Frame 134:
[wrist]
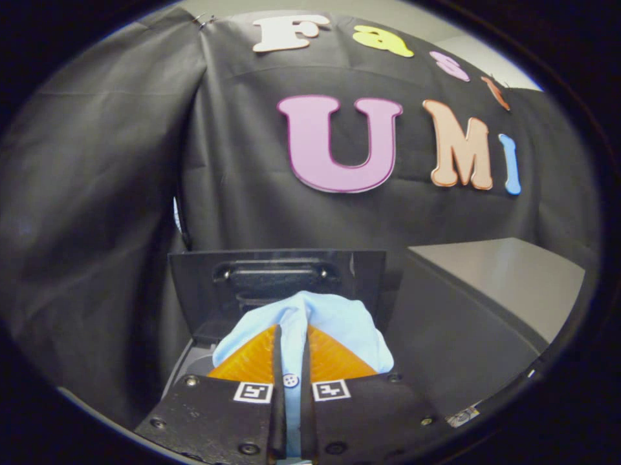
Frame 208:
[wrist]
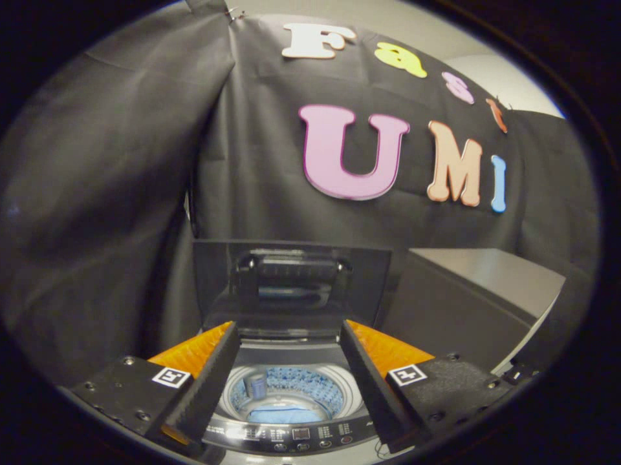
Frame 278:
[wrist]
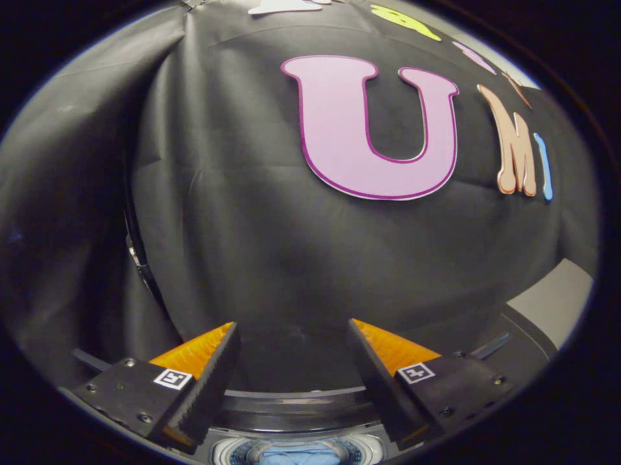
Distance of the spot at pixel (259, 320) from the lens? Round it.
29 centimetres

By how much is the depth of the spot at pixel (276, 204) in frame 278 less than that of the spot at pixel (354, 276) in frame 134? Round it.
6 centimetres

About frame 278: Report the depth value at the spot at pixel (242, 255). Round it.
26 centimetres

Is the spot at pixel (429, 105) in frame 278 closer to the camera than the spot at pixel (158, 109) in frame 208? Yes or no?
yes

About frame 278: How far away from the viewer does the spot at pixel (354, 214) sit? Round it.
26 centimetres

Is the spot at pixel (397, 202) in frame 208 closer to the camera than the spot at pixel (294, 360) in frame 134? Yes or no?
no

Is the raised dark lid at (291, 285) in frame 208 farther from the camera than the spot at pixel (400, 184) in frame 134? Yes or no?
no

